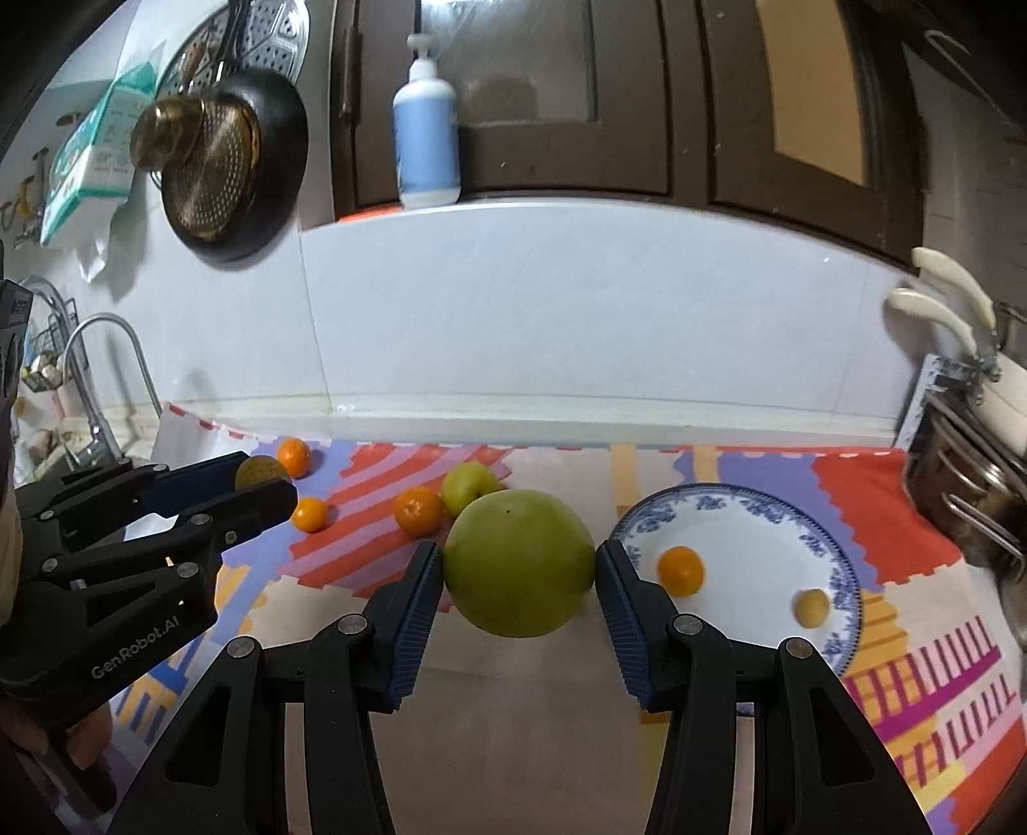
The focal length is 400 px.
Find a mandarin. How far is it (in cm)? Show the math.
Location: (418, 511)
Edge pixels: (397, 524), (442, 501)
Apparent span = √((442 − 397)² + (524 − 501)²) = 51 px
Physical span ≈ 4.0 cm
Distance = focal length × physical span / apparent span = 400 × 4.0 / 51 = 31.4 cm
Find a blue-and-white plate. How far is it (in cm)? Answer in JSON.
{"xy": [828, 566], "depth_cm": 24.0}
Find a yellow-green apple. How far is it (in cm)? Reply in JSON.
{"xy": [466, 485], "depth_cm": 30.5}
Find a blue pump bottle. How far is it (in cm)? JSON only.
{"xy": [426, 139], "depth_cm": 26.6}
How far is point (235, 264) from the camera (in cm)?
32.7
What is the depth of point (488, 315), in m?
0.348
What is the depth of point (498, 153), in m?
0.319
